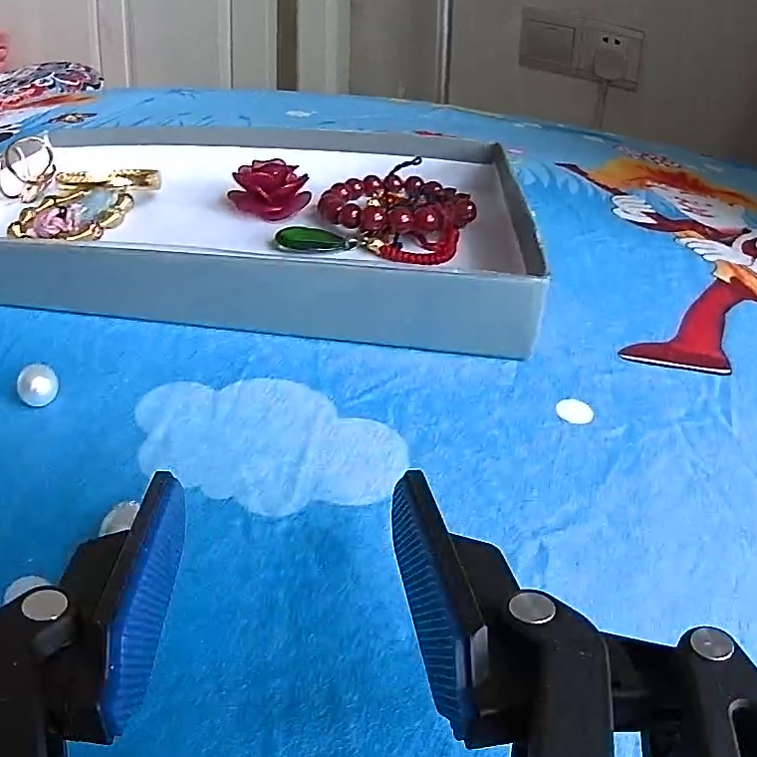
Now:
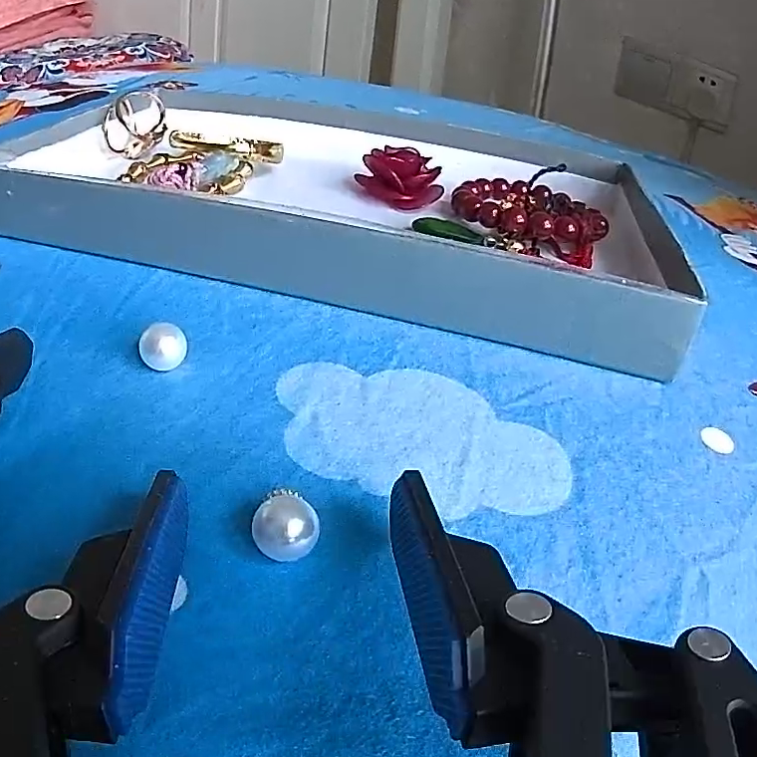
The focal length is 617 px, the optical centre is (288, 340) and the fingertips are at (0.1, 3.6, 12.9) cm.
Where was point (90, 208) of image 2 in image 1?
out of view
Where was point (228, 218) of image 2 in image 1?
[98, 259]
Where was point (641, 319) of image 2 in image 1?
[484, 303]
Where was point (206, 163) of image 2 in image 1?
[86, 202]
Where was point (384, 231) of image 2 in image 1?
[237, 254]
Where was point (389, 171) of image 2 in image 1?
[255, 187]
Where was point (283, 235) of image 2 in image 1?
[138, 269]
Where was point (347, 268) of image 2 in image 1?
[206, 290]
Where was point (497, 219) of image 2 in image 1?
[357, 220]
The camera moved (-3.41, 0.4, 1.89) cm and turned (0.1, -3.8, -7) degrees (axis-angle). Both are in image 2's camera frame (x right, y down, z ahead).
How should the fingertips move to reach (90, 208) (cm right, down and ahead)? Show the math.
Match in image 1: out of view, so can't triangulate
Estimated depth ≈ 22.1 cm
Right of the camera ≈ -7.5 cm
Down from the camera ≈ -5.0 cm
Offset = (right, down, depth) − fingertips = (-7.5, -5.0, 22.1) − (0.1, 3.6, 12.9) = (-7.6, -8.6, 9.2) cm
If I closed now, would that point be between the fingertips? no
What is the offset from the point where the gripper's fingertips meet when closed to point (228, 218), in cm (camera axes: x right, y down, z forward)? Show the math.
Match in image 1: (98, 259)
Lens distortion: too large to triangulate
Estimated depth ≈ 20.4 cm
Right of the camera = (x − centre x) × depth ÷ focal length = (228 − 288) × 20.4 ÷ 617 = -2.0 cm
Down from the camera = (y − centre y) × depth ÷ focal length = (218 − 340) × 20.4 ÷ 617 = -4.0 cm
Offset = (right, down, depth) − fingertips = (-2.0, -4.0, 20.4) − (0.1, 3.6, 12.9) = (-2.1, -7.6, 7.5) cm
If I closed now, would that point be between the fingertips? no
